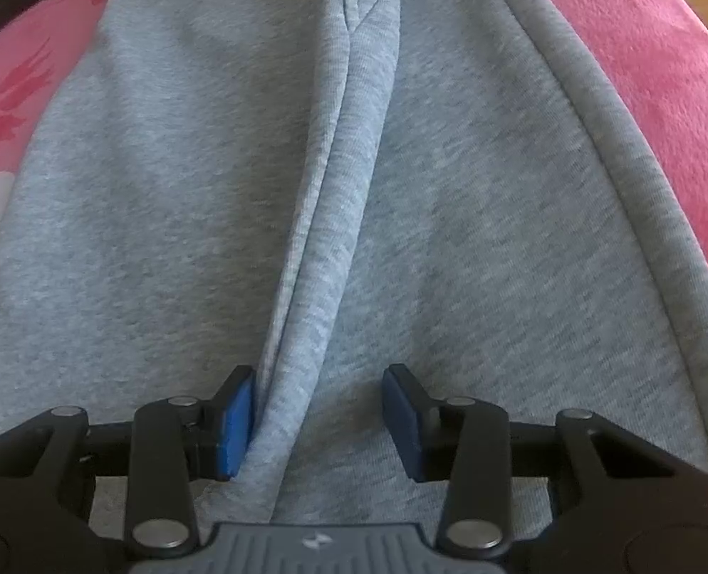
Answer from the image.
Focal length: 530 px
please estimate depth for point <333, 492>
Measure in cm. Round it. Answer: 14 cm
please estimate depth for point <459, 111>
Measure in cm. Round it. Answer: 18 cm
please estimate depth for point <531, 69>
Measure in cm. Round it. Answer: 17 cm
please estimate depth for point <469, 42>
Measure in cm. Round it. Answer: 19 cm
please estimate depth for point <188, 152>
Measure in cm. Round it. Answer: 21 cm
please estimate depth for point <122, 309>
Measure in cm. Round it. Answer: 19 cm
